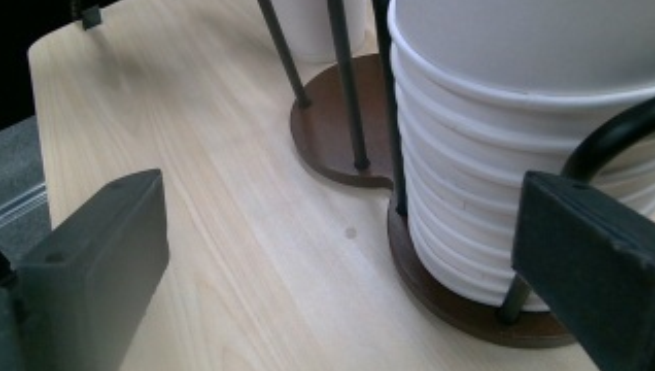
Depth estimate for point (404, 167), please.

About 18.0 centimetres.

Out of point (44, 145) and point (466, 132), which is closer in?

Point (466, 132).

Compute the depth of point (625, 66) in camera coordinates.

About 9.0 centimetres.

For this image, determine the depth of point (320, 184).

About 25.6 centimetres.

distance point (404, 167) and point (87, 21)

About 42.1 centimetres.

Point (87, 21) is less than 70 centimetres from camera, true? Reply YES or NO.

YES.

